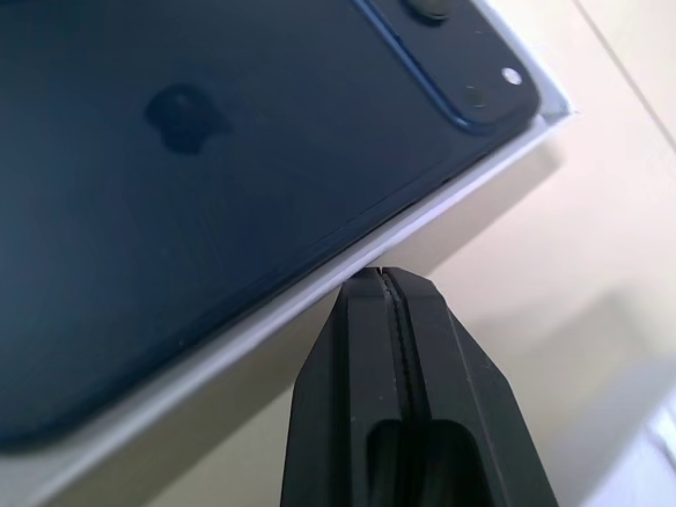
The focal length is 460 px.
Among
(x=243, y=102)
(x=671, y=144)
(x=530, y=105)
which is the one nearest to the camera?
(x=243, y=102)

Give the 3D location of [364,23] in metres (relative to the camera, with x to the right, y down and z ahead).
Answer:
(0.007, -0.060, 0.118)

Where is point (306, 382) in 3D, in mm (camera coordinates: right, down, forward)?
(-5, 19, 67)

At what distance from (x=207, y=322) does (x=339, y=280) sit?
26 millimetres

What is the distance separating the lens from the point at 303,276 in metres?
0.09

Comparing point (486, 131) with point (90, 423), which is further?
point (486, 131)

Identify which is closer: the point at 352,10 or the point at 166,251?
the point at 166,251

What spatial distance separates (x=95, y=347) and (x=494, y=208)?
116 mm

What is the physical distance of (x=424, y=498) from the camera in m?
0.06

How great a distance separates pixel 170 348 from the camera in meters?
0.08

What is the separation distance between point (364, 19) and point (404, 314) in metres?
0.08

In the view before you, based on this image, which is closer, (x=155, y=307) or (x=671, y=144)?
(x=155, y=307)

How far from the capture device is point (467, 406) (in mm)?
60

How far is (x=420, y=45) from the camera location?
12.0 cm

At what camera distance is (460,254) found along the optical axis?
128mm

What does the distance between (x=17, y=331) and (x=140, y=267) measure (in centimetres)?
2.1

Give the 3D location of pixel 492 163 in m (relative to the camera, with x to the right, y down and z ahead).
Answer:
(0.042, -0.025, 0.125)

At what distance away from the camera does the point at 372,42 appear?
0.12 metres

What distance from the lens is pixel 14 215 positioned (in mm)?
79

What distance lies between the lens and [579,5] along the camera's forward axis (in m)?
0.22

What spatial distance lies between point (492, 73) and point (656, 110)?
0.14 metres

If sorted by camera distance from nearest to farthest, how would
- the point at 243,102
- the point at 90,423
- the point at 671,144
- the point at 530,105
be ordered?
the point at 90,423 < the point at 243,102 < the point at 530,105 < the point at 671,144
